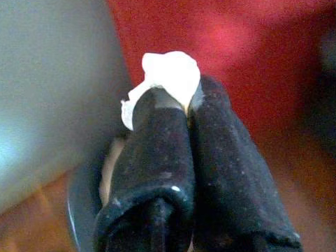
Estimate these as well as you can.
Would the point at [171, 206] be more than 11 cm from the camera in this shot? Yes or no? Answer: no
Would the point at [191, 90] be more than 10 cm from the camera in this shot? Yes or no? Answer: no
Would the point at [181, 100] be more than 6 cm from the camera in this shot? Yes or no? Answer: yes
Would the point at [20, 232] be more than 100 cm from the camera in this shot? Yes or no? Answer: no
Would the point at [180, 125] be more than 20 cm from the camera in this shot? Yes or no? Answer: no
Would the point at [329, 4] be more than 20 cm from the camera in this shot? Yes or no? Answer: yes
